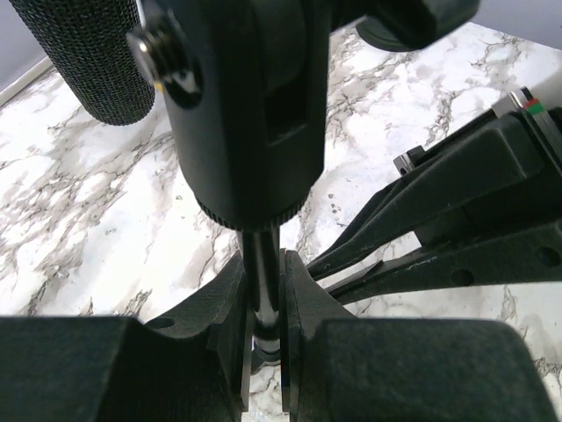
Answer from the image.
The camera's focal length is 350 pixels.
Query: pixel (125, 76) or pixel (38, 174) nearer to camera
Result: pixel (125, 76)
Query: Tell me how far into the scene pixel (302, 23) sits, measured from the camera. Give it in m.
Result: 0.051 metres
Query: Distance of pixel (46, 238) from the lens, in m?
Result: 0.358 metres
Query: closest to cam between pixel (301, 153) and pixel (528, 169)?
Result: pixel (301, 153)
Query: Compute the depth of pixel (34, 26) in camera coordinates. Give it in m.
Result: 0.120 metres
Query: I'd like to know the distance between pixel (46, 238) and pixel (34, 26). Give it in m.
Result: 0.301 metres
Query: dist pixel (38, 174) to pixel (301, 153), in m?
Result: 0.442 metres
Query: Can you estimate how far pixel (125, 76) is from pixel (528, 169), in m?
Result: 0.160 metres
